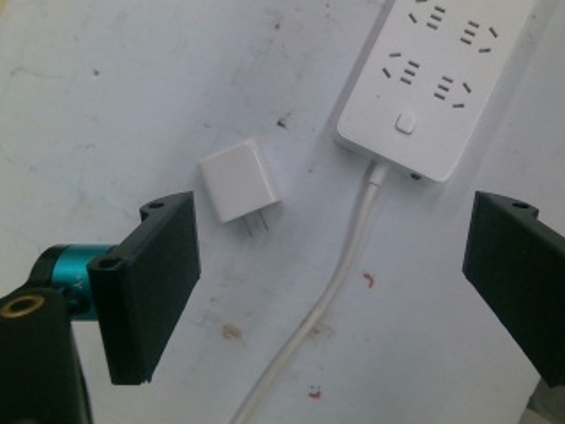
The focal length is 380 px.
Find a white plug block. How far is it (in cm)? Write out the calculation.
Position in the image: (440, 52)
Edge pixels: (375, 42), (488, 96)
Apparent span = sqrt((488 - 375)^2 + (96 - 42)^2) = 125 px
Real span: about 8.5 cm
Depth = focal length * real span / apparent span = 380 * 8.5 / 125 = 25.8 cm
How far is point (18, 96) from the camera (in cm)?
30.4
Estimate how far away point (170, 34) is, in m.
0.30
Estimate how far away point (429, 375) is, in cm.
28.4
